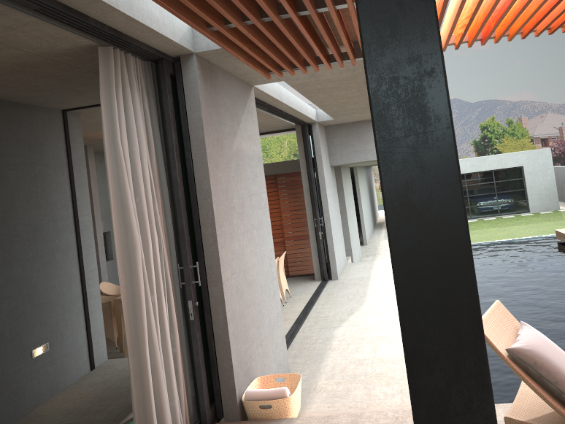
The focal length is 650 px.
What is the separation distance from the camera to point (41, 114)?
6.85m

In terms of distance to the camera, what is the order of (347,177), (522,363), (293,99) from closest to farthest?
(522,363) < (293,99) < (347,177)

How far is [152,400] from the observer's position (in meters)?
4.62

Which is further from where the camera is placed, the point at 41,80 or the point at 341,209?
the point at 341,209

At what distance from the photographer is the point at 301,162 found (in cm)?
1338

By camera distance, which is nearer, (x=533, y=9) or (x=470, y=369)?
(x=470, y=369)

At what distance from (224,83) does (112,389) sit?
3209mm

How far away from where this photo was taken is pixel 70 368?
701 cm

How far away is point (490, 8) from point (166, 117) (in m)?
2.54

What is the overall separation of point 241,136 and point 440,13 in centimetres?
285

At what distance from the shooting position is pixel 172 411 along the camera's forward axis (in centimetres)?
494

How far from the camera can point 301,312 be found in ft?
34.4

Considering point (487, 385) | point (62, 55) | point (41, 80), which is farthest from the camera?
point (41, 80)

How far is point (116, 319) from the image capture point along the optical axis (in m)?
9.37

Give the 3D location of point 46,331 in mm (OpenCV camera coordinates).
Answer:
(-2359, 1185, 6613)

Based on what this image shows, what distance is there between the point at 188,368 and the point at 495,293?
20.7 feet

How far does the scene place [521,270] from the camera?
1181 centimetres

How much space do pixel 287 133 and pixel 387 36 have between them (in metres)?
14.5

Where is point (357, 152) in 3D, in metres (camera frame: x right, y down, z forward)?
(1.70, -1.36, 14.59)

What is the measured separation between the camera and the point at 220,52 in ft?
17.4

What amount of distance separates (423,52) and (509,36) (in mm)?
4824

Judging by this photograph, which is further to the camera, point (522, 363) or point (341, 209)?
point (341, 209)

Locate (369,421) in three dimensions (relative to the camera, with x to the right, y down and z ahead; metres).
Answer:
(0.64, 1.53, 4.95)
